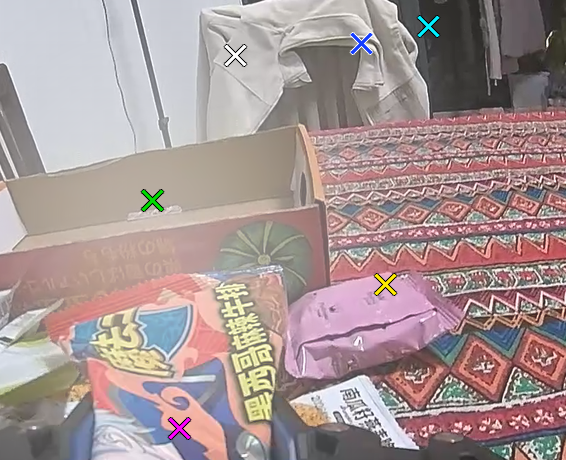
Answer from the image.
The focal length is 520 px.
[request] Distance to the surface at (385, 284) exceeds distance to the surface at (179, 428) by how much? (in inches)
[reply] 7.5 in
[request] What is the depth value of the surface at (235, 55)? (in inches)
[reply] 48.9 in
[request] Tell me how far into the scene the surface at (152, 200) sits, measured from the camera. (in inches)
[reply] 20.9 in
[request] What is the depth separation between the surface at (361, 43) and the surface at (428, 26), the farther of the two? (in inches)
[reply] 71.4 in
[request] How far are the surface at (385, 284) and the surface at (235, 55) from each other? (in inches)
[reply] 41.7 in
